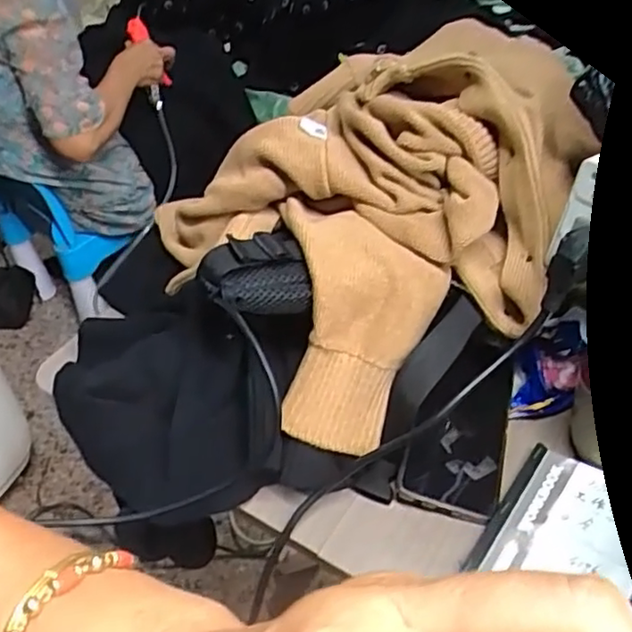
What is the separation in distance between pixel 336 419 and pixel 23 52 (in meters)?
0.763

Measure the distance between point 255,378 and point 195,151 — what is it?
1046 millimetres

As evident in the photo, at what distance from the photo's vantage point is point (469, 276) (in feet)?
1.651

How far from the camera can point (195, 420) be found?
1.668ft

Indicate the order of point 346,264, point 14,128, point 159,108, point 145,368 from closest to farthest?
point 346,264 < point 145,368 < point 14,128 < point 159,108

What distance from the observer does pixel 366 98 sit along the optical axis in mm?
548

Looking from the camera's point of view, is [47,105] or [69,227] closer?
[47,105]

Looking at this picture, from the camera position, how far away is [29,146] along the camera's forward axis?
1.056 metres

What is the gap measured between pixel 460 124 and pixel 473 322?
0.152 metres

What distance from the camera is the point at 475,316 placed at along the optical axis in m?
0.513

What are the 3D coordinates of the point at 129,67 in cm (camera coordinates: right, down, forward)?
(-30.4, -40.6, 107.7)

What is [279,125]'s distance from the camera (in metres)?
0.546

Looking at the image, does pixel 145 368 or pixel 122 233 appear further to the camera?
pixel 122 233

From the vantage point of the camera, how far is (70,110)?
94.7 cm

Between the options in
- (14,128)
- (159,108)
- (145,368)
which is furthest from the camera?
(159,108)

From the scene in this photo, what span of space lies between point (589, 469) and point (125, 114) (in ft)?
3.037

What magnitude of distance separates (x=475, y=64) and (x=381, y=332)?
0.215 m

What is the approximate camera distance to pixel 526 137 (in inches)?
19.17

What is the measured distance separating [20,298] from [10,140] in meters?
0.432

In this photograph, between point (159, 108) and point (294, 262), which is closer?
point (294, 262)

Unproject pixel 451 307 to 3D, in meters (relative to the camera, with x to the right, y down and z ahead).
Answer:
(0.104, -0.007, 0.507)

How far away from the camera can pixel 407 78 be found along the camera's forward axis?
1.731 feet

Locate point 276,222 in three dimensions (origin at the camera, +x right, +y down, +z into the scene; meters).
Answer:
(-0.034, -0.081, 0.571)
